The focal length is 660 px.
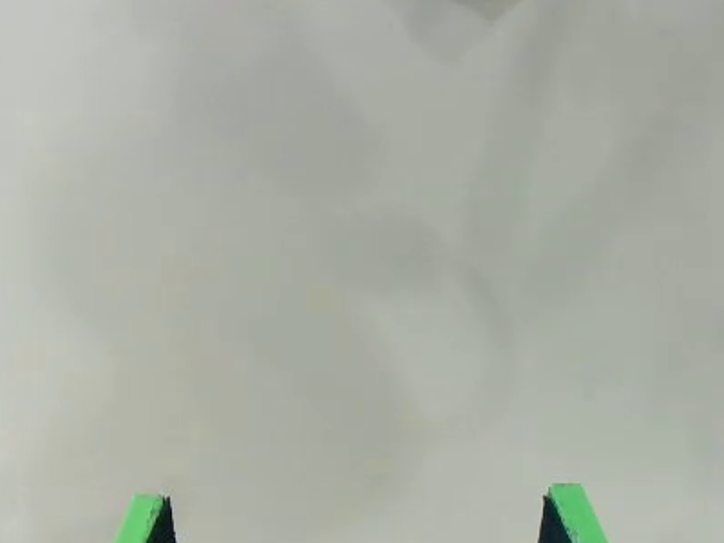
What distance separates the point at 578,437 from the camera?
0.295 m

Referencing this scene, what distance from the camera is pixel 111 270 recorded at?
30.5 cm

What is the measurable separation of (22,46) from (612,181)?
309 millimetres

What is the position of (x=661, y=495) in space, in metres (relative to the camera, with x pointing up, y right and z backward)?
(-0.110, 0.151, -0.293)

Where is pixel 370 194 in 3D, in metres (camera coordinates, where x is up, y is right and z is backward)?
(0.035, 0.004, -0.299)

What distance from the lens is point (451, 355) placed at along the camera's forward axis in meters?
0.298

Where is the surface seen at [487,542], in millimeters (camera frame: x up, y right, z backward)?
(-131, 62, -298)

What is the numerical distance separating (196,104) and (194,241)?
6.6cm

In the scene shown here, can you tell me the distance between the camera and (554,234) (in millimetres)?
295

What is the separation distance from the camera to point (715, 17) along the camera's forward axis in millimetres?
288

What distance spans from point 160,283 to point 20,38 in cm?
15.8

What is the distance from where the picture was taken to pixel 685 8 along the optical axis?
11.39 inches

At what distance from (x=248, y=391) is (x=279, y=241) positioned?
7.2 cm

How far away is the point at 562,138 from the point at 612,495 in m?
0.174

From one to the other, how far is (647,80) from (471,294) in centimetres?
13.7

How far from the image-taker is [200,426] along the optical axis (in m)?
0.304

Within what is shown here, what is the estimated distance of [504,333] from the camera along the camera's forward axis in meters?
0.297

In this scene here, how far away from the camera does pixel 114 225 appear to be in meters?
0.305
